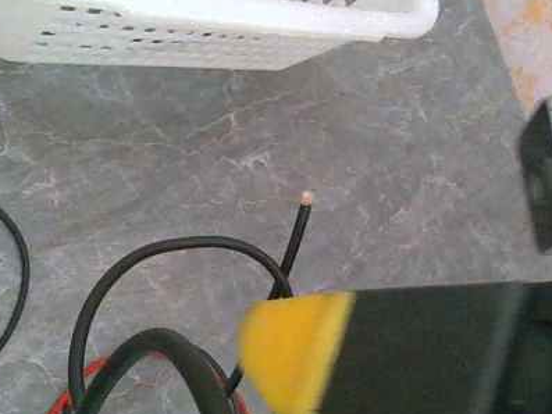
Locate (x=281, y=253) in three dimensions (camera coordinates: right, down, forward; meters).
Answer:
(0.003, 0.029, 0.335)

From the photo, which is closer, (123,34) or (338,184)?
(123,34)

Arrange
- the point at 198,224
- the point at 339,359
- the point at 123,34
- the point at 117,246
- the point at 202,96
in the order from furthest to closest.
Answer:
1. the point at 202,96
2. the point at 198,224
3. the point at 117,246
4. the point at 123,34
5. the point at 339,359

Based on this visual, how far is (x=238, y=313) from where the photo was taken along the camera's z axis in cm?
30.3

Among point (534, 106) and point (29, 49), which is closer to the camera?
point (29, 49)

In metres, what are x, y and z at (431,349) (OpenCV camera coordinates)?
(0.032, 0.029, 0.111)

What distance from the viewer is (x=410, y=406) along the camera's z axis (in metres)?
0.108

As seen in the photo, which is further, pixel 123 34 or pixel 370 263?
pixel 370 263

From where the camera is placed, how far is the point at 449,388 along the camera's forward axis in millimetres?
107

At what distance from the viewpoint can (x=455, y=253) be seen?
43.4 centimetres

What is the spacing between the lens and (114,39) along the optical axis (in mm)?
262

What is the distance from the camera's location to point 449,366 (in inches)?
4.27

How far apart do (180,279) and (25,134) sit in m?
0.106

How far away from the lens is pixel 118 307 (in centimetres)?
26.6

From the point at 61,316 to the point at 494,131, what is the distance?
432 millimetres

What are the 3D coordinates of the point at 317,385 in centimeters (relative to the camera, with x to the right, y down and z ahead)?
(0.9, 3.9, 11.6)

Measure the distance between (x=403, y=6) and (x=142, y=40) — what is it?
0.500 ft

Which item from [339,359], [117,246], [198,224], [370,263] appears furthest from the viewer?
[370,263]

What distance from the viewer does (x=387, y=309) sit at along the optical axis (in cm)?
11.6

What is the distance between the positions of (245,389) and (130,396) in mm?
65

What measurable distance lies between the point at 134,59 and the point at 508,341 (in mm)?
249

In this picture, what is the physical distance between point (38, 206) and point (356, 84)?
0.264 metres

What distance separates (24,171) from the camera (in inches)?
10.37
